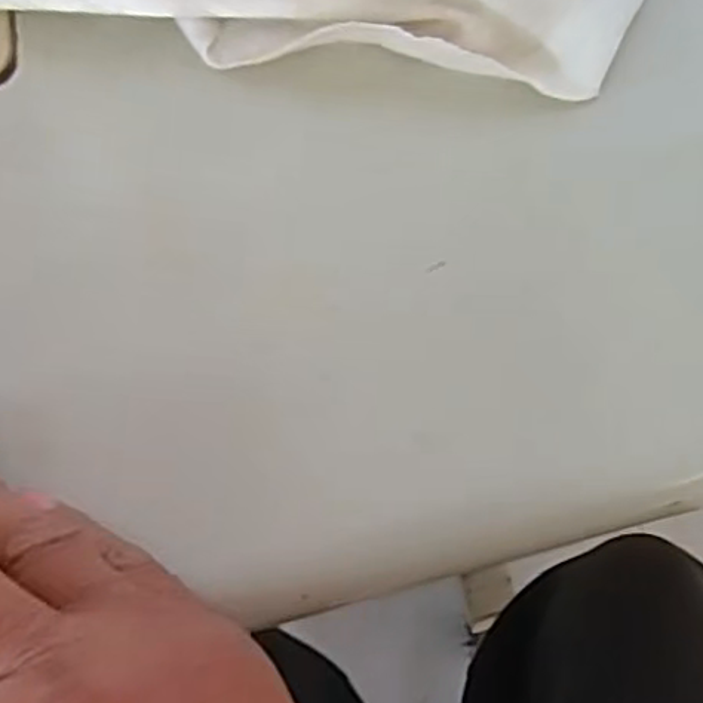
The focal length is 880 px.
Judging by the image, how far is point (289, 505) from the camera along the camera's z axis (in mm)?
317

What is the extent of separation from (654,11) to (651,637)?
14.78 inches

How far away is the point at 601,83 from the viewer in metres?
0.347

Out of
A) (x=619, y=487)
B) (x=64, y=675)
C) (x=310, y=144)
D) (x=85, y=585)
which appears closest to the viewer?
(x=64, y=675)

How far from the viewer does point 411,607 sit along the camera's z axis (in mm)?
1052

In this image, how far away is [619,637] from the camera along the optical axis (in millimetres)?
540

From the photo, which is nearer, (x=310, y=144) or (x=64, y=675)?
(x=64, y=675)

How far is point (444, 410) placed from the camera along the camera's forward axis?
342 millimetres

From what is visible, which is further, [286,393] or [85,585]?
[286,393]

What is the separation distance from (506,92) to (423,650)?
0.813 m

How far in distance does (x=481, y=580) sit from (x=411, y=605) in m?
0.169

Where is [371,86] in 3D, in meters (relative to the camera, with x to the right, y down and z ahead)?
(0.009, -0.110, 0.361)

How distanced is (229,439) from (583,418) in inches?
5.25

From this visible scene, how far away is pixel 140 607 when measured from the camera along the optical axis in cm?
24.7

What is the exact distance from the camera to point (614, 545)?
57.9 centimetres

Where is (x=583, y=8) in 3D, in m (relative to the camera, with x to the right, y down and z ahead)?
(0.093, -0.138, 0.336)

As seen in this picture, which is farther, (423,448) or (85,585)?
(423,448)

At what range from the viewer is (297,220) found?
0.356 meters

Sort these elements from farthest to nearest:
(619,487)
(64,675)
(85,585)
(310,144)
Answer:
(310,144)
(619,487)
(85,585)
(64,675)

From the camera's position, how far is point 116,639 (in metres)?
0.234

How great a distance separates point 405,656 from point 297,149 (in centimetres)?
80.2

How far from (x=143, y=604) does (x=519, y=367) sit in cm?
16.6

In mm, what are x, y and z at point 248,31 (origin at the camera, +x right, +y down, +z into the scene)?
(-41, -134, 372)
